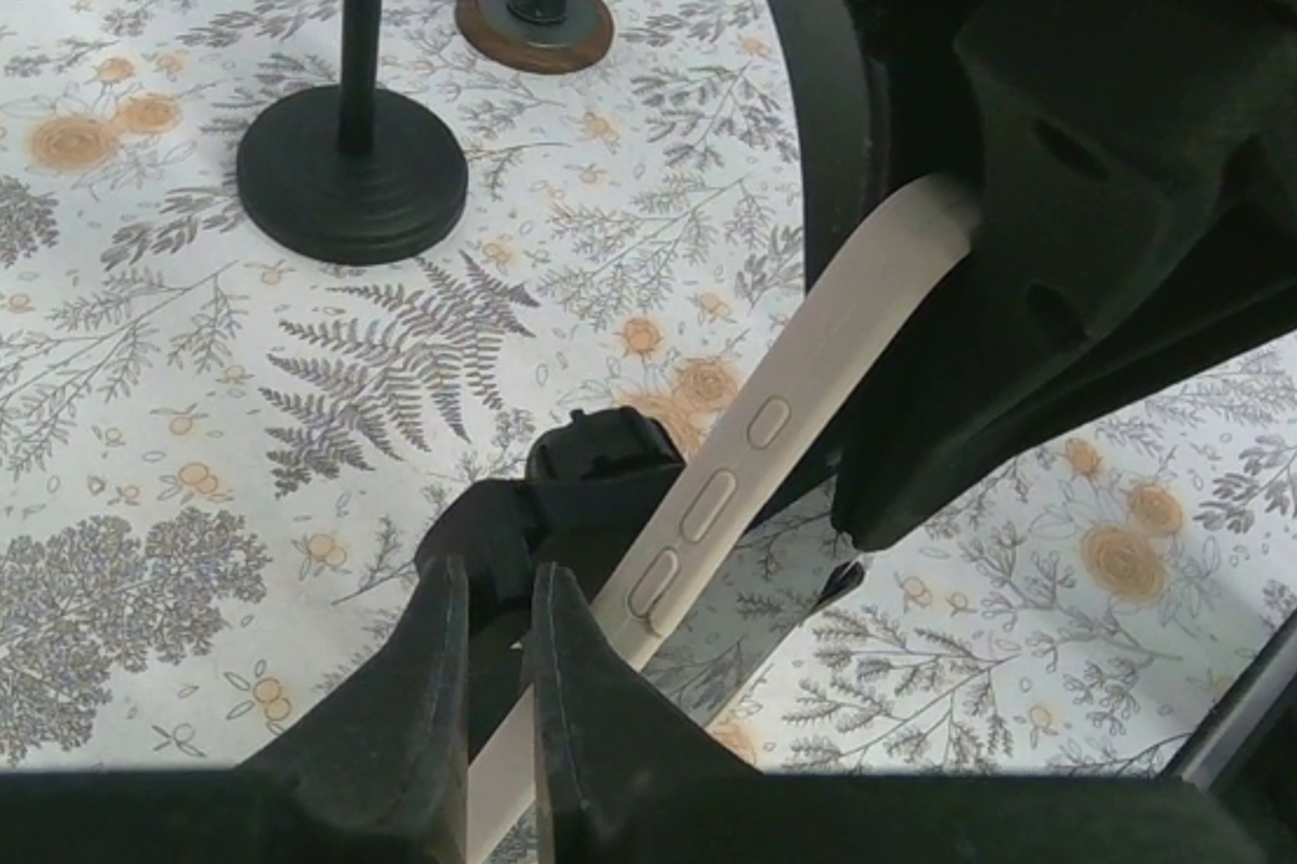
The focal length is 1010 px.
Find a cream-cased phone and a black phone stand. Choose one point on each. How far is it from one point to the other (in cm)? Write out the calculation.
Cream-cased phone: pixel (902, 249), depth ≈ 11.9 cm
Black phone stand: pixel (350, 155), depth ≈ 48.1 cm
Difference in the image plane ≈ 17.6 cm
Depth difference = 48.1 − 11.9 = 36.2 cm
Straight-line distance = √(difference in the image plane² + depth difference²) = √(17.6² + 36.2²) = 40.3 cm
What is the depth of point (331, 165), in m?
0.478
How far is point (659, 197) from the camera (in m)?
0.530
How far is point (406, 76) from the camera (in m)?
0.550
